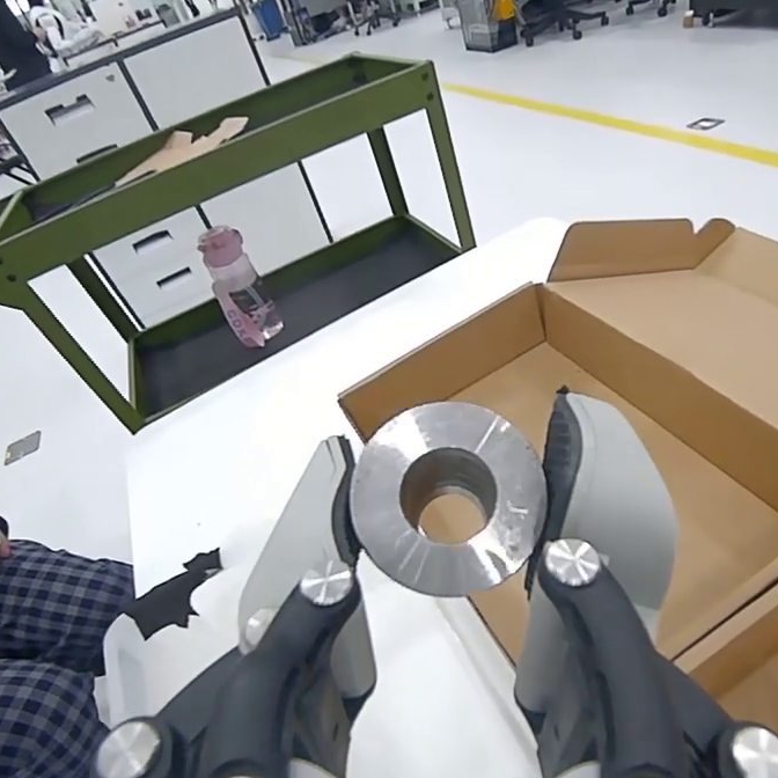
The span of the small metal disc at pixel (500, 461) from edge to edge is 4cm.
